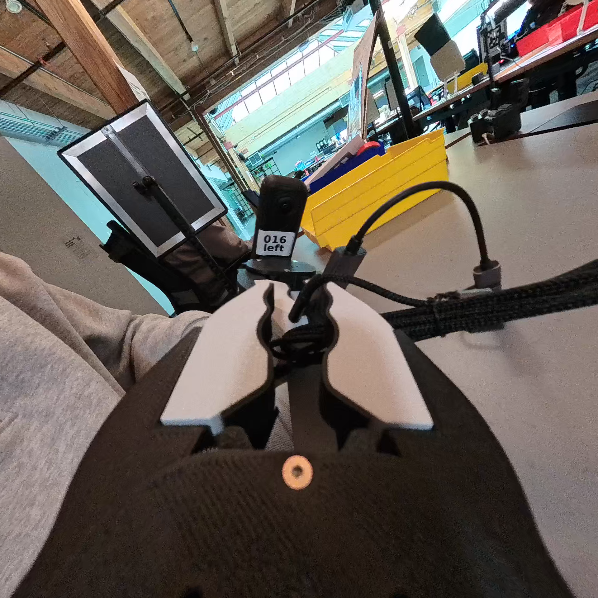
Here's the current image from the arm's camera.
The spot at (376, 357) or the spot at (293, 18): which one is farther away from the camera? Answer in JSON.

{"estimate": "spot at (293, 18)"}

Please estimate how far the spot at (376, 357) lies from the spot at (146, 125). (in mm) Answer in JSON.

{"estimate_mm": 822}

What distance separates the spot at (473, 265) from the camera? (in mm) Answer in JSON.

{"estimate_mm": 271}

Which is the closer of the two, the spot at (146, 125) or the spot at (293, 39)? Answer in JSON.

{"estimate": "spot at (146, 125)"}

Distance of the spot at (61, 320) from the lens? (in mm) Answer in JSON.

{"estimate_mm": 297}

